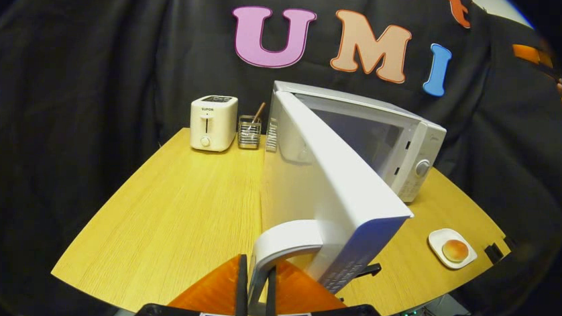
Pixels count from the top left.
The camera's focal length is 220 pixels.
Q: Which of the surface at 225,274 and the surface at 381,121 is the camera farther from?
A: the surface at 381,121
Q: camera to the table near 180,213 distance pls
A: around 350 millimeters
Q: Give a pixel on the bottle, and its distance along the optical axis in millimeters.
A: I don't see any bottle in this image.
